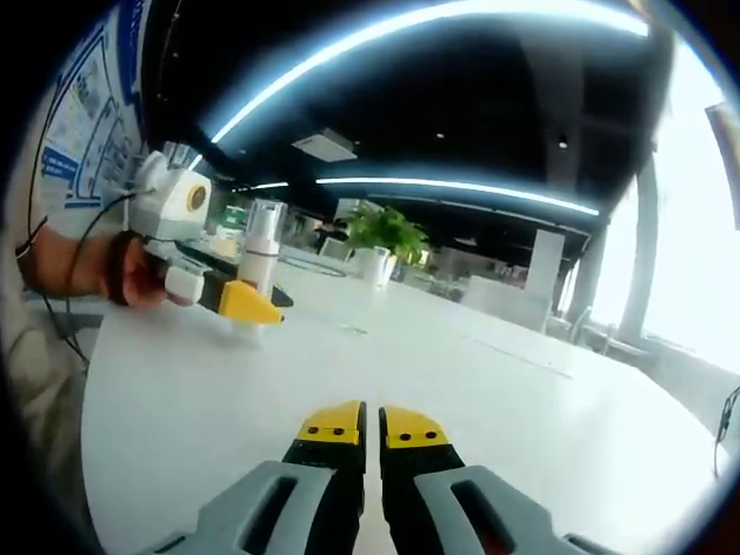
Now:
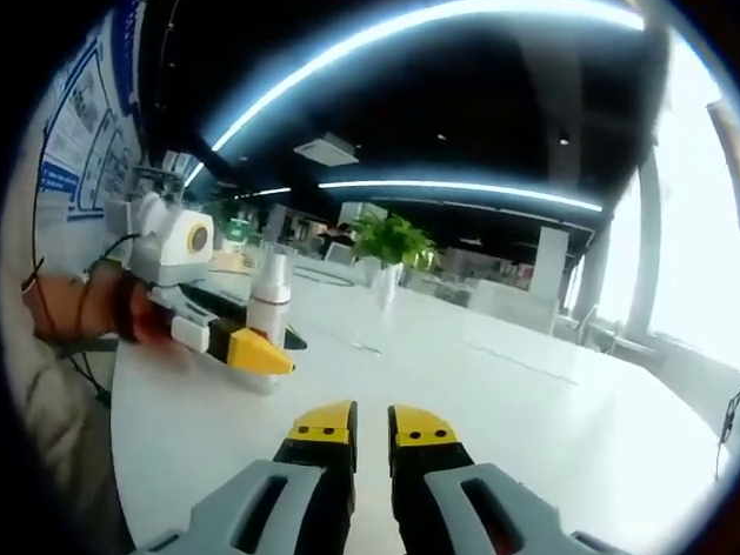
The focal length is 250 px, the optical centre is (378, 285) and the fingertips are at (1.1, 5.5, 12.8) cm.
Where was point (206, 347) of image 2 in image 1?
[199, 297]
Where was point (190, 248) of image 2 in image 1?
[188, 206]
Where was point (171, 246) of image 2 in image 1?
[171, 201]
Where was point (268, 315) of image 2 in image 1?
[259, 267]
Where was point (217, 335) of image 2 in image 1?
[210, 284]
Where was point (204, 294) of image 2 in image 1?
[198, 253]
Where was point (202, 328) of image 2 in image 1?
[197, 277]
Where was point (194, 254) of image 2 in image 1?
[192, 212]
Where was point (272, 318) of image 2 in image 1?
[262, 270]
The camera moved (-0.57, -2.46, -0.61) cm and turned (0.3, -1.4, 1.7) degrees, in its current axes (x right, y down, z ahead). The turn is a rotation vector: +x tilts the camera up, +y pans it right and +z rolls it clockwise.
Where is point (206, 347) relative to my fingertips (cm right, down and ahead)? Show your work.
In image 1: (199, 297)
Lens distortion: too large to triangulate
Estimated depth ≈ 14.5 cm
Right of the camera ≈ -12.4 cm
Down from the camera ≈ 4.5 cm
Offset = (right, down, depth) - fingertips = (-12.4, 4.5, 14.5) - (1.1, 5.5, 12.8) = (-13.5, -1.0, 1.7) cm
If I closed now, would that point be between the fingertips? no
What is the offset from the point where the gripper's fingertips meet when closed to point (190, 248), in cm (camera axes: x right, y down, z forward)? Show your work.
In image 1: (188, 206)
Lens distortion: too large to triangulate
Estimated depth ≈ 16.9 cm
Right of the camera ≈ -16.2 cm
Down from the camera ≈ -3.2 cm
Offset = (right, down, depth) - fingertips = (-16.2, -3.2, 16.9) - (1.1, 5.5, 12.8) = (-17.3, -8.7, 4.1) cm
If I closed now, would that point be between the fingertips? no
